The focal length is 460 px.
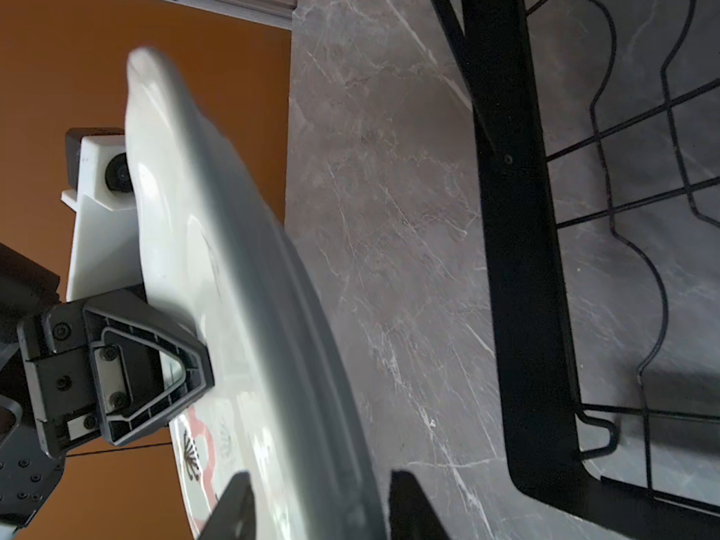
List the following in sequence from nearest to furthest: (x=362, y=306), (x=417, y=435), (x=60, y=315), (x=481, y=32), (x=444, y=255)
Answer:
(x=60, y=315) < (x=481, y=32) < (x=444, y=255) < (x=417, y=435) < (x=362, y=306)

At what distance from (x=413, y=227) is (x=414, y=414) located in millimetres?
156

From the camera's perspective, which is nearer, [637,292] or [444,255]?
[637,292]

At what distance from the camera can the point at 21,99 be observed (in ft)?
2.011

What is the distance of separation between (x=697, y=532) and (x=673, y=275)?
4.15 inches

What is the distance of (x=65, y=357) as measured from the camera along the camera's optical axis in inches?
8.21

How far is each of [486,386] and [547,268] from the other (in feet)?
0.404

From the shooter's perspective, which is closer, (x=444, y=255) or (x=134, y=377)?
(x=134, y=377)

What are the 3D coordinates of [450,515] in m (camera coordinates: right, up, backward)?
(0.069, -0.178, -0.389)

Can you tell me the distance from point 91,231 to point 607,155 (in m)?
0.276

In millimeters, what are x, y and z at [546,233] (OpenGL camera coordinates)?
(100, 20, -262)

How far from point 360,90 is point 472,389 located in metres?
0.327

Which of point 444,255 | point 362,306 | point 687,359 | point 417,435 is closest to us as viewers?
point 687,359

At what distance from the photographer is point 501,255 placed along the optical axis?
246 mm

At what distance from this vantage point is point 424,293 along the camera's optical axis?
41.6 cm

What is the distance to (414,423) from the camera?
0.430 m

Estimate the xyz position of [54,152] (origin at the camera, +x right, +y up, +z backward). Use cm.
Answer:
(-45.4, 16.3, -63.9)

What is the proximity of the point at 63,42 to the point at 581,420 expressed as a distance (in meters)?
0.774

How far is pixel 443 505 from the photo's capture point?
39.5 cm

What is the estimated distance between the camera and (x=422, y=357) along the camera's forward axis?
419 millimetres

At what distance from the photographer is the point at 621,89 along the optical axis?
0.839 ft

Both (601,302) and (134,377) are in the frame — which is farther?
(601,302)

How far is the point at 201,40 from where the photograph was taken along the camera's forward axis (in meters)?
0.724
